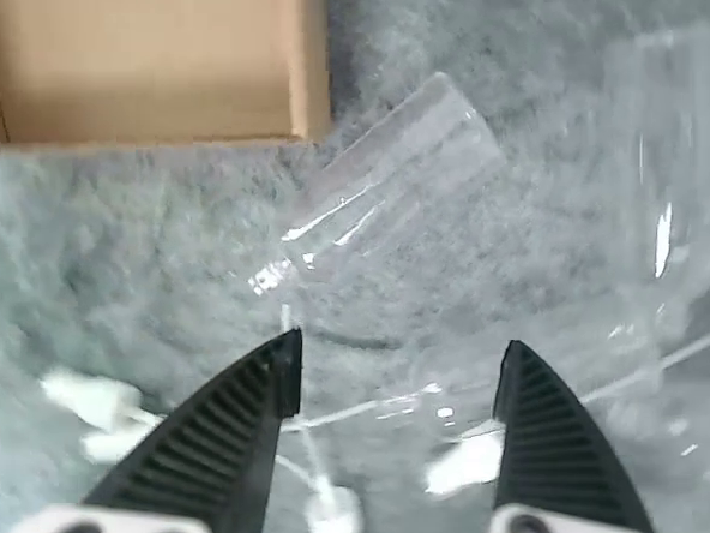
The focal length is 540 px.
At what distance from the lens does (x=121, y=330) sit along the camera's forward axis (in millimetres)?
268

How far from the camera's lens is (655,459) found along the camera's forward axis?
10.08 inches

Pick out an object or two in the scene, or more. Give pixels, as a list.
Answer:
- capless clear bottle (383,179)

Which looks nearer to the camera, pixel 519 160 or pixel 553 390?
pixel 553 390

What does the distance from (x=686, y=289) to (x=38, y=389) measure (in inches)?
12.38

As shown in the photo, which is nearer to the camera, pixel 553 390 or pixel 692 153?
pixel 553 390

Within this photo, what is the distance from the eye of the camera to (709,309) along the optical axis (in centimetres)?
23.5

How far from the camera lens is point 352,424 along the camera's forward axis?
0.268m

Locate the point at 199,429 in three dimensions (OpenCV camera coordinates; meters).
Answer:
(-0.028, 0.030, 0.099)

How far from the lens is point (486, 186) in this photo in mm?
232

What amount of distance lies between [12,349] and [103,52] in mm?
156

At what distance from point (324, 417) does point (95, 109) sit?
6.94 inches

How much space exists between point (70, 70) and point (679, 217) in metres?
0.267

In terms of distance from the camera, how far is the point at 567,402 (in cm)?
10.4

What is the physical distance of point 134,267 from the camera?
0.259 metres

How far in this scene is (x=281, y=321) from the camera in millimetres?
258

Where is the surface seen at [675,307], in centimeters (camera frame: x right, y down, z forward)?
(14.0, 1.8, 23.6)

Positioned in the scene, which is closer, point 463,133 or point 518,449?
point 518,449
